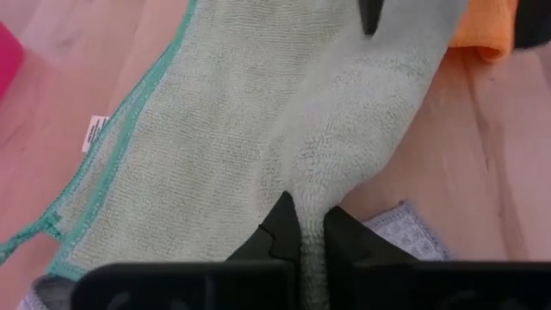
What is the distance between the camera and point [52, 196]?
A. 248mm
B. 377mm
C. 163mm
C. 163mm
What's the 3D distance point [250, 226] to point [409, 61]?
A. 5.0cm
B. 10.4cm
B. 10.4cm
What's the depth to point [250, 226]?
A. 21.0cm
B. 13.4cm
B. 13.4cm
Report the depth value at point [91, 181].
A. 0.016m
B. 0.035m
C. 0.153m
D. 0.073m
C. 0.153m
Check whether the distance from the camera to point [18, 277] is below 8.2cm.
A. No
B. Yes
A. No
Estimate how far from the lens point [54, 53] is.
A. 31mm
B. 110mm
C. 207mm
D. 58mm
C. 207mm
